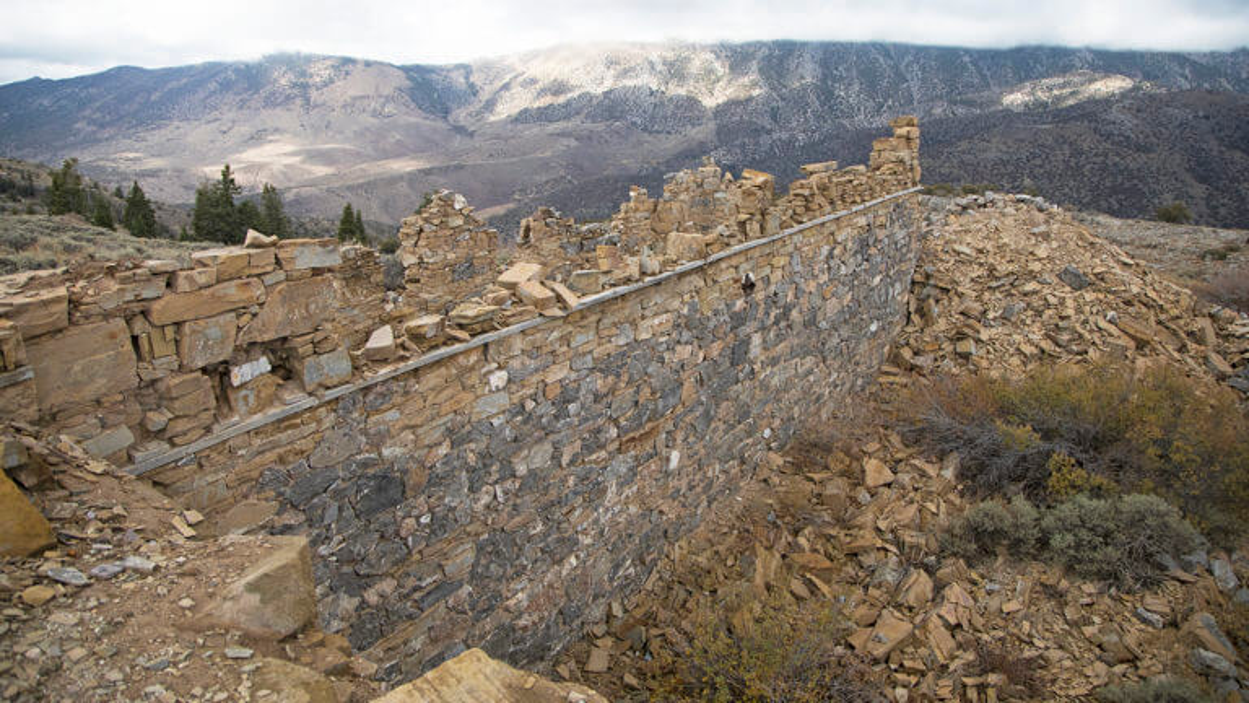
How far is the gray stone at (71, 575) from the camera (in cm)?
227.0
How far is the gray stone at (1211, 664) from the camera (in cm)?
450.0
